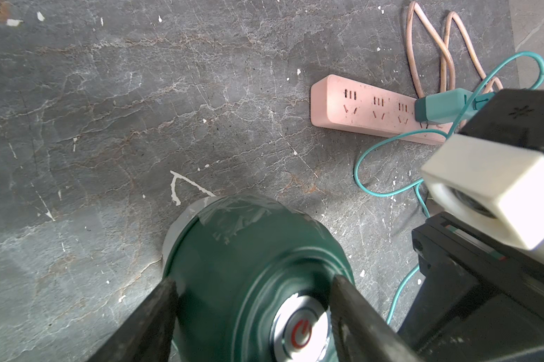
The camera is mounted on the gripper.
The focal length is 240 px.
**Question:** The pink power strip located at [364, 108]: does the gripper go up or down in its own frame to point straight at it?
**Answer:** Up

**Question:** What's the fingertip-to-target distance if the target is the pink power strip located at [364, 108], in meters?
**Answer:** 0.209 meters

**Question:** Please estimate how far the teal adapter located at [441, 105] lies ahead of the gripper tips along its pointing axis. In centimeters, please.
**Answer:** 18.9 centimeters

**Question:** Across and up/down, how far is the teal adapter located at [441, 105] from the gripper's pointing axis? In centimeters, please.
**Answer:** Right 20.5 centimeters, up 2.3 centimeters

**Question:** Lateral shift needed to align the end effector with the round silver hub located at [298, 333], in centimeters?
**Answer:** Right 1.7 centimeters

